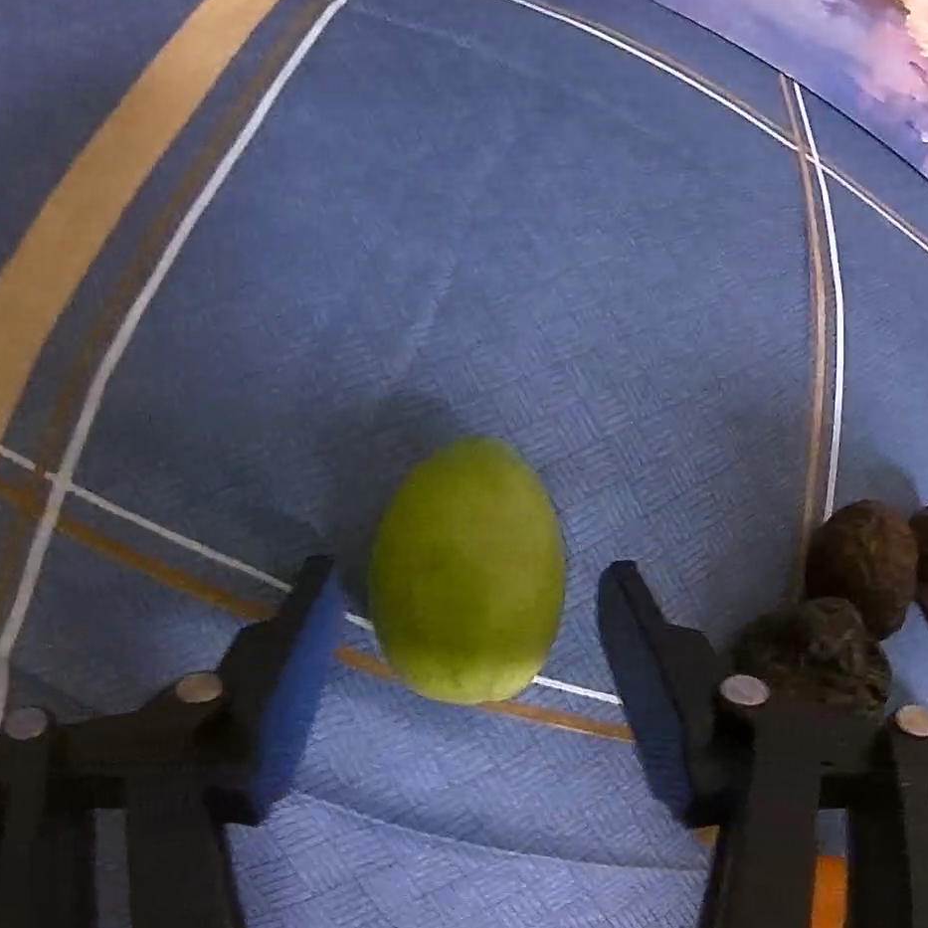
From the viewpoint of this photo, the green fruit at (467, 555) is 4.1 inches away.
Tip to tip, the green fruit at (467, 555) measures about 2.0 inches.
In reality, the green fruit at (467, 555) is 1.4 inches wide.
